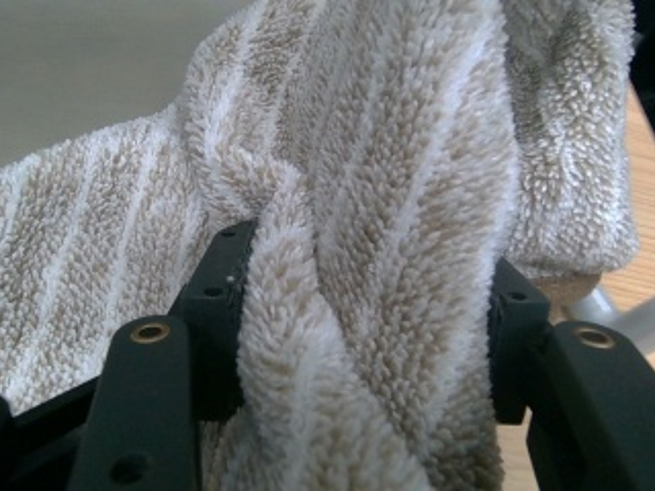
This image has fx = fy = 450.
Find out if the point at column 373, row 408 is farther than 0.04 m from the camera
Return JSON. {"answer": true}
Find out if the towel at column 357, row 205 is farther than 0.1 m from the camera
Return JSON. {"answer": false}
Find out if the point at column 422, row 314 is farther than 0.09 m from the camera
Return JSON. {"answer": false}
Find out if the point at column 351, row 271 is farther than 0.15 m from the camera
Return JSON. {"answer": false}
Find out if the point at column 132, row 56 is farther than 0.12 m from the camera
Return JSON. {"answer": true}
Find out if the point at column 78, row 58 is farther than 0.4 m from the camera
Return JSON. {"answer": false}
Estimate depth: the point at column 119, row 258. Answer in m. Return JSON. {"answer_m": 0.096}
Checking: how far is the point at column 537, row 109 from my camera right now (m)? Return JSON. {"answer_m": 0.094}
